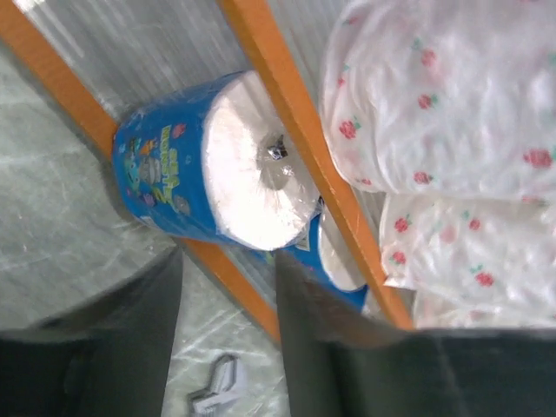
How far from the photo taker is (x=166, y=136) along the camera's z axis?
21.2cm

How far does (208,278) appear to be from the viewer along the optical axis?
0.36 m

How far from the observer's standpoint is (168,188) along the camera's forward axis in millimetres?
214

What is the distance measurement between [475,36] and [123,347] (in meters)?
0.16

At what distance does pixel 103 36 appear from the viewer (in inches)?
10.12

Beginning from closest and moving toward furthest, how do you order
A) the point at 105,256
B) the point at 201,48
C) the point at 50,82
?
the point at 50,82
the point at 105,256
the point at 201,48

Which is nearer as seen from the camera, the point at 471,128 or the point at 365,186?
the point at 471,128

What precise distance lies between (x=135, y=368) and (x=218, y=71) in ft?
0.98

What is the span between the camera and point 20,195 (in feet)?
0.77

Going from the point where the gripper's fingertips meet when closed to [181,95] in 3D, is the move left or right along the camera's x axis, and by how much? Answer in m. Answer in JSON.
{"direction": "left", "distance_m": 0.040}

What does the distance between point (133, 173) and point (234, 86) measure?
88 millimetres

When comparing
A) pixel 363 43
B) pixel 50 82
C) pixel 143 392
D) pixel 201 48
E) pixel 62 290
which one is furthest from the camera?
pixel 201 48

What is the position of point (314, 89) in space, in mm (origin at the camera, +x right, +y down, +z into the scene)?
(19, -65, 206)

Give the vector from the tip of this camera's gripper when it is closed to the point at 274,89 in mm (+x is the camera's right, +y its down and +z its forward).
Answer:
(18, -74, 28)

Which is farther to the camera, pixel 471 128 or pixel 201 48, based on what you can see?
pixel 201 48

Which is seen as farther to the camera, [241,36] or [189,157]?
[189,157]

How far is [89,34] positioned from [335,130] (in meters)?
0.19

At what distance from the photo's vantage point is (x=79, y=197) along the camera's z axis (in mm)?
263

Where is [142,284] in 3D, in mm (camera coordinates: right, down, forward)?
(-36, 20, 98)

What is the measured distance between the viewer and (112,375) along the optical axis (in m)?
0.06

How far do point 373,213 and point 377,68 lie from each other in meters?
0.12

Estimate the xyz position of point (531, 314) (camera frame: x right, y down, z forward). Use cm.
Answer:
(14.5, 6.1, 22.7)

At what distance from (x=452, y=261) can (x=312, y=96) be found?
0.13m

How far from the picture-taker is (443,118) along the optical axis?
0.542ft

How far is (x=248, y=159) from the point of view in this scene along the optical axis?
0.698 feet

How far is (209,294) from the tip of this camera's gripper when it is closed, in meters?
0.23

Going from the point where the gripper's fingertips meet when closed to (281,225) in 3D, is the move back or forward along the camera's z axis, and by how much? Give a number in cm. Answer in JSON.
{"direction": "forward", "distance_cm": 8.9}
